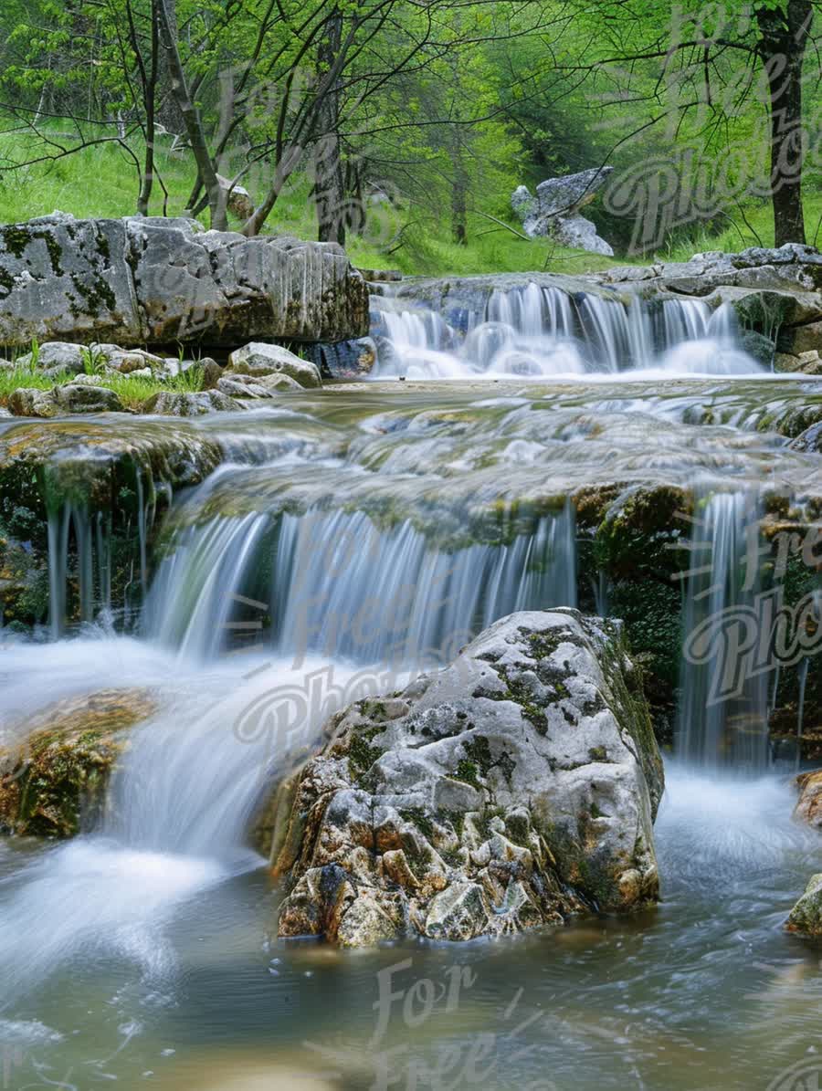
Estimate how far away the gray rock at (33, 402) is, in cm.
731.6
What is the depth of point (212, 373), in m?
8.742
